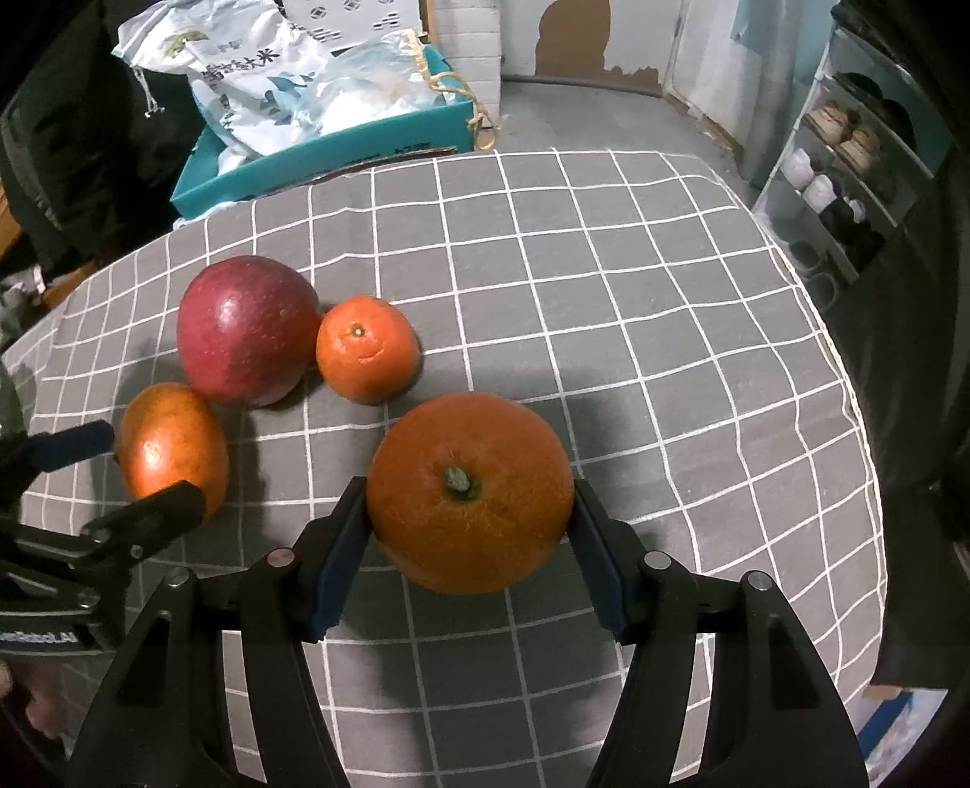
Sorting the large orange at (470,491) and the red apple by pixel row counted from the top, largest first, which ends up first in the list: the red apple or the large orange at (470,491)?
The large orange
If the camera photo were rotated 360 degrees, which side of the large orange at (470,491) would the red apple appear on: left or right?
Left
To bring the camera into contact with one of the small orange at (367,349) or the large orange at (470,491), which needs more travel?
The small orange
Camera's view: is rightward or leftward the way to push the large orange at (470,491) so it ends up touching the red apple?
Leftward
